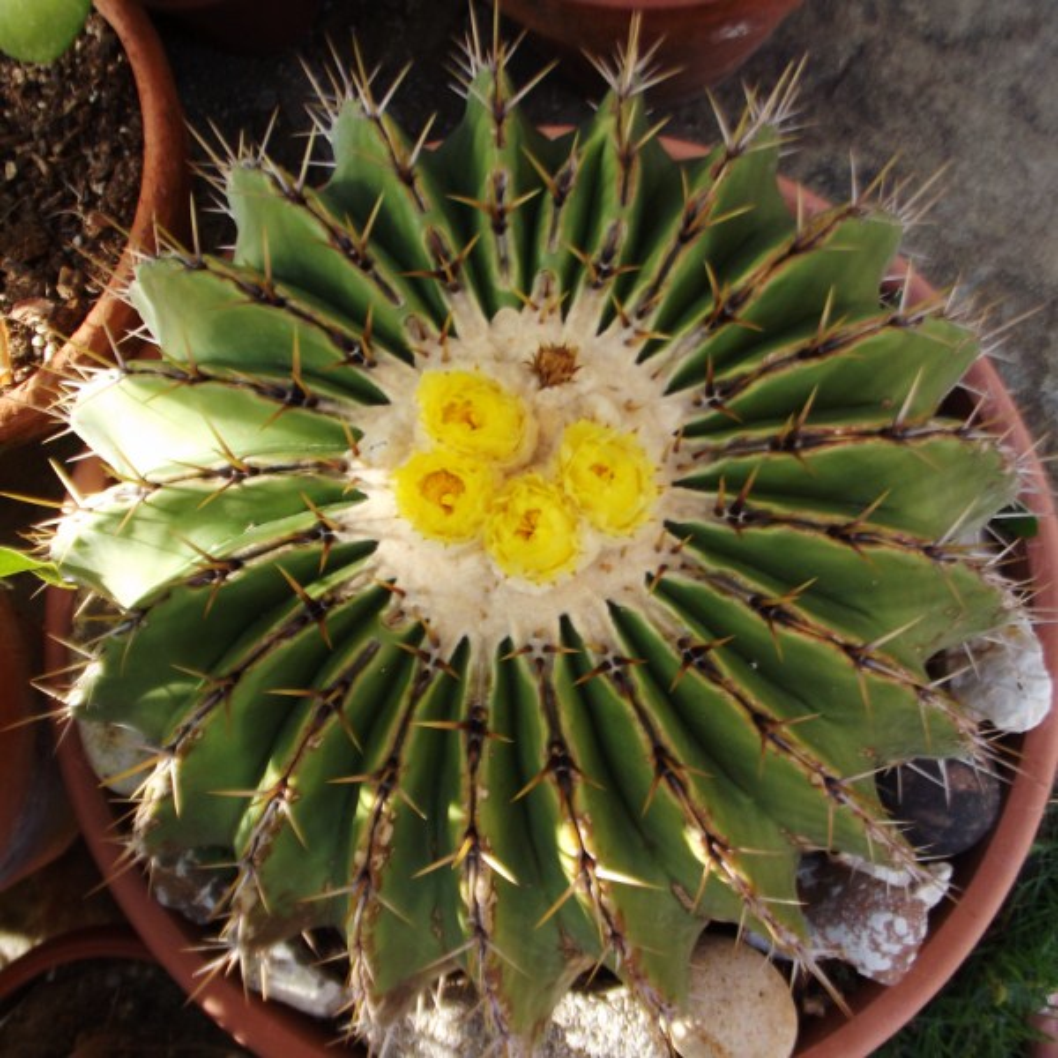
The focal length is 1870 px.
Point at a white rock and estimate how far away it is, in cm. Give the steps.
Location: (870, 917)
Edges: (804, 912), (928, 921)
Span in the image = √((928 − 804)² + (921 − 912)²) = 124 px
True span ≈ 4.8 cm
Depth = focal length × true span ÷ span in the image = 1870 × 4.8 ÷ 124 = 72.4 cm
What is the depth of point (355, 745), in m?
0.596
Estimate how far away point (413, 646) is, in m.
0.605
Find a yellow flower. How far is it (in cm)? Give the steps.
Location: (607, 476)
Edges: (573, 424), (637, 528)
Span in the image = √((637 − 573)² + (528 − 424)²) = 122 px
True span ≈ 3.8 cm
Depth = focal length × true span ÷ span in the image = 1870 × 3.8 ÷ 122 = 58.2 cm
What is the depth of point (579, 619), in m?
0.602
